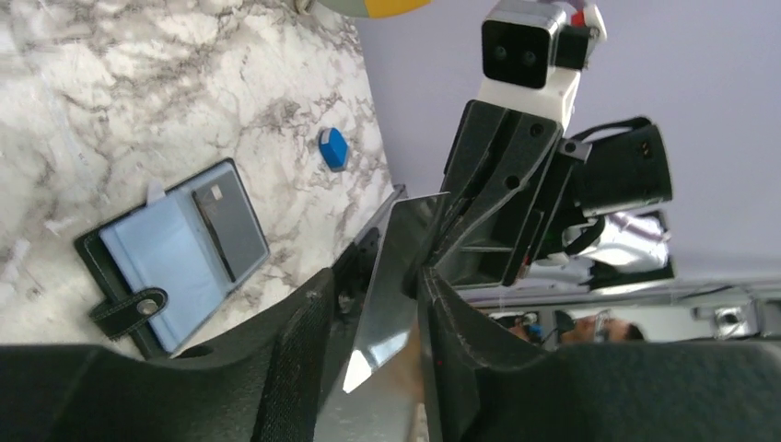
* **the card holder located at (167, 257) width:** 9.7 centimetres
